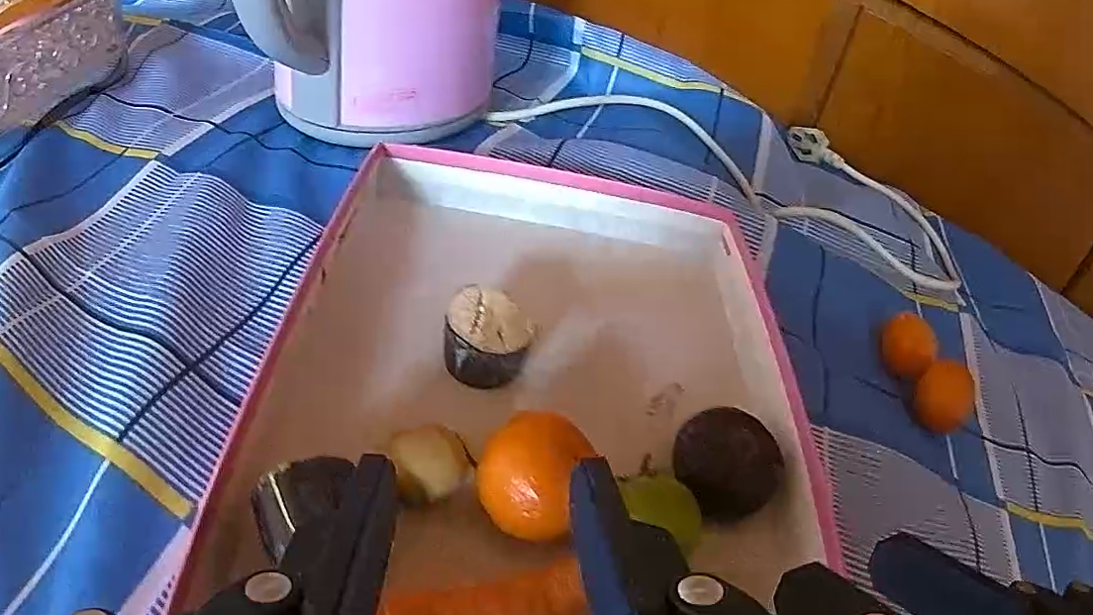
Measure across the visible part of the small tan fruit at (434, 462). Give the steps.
True span ≈ 2.3 cm
Endpoints: (414, 428), (453, 492)
Span in pixels = √((453 − 414)² + (492 − 428)²) = 75 px
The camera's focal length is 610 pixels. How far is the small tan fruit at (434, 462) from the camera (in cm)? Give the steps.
Distance from the camera = focal length × true span ÷ span in pixels = 610 × 2.3 ÷ 75 = 18.7 cm
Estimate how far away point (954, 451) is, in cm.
24.8
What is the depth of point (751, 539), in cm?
19.2
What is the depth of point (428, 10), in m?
0.301
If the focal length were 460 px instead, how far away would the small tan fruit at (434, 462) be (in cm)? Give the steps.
Distance from the camera = focal length × true span ÷ span in pixels = 460 × 2.3 ÷ 75 = 14.1 cm
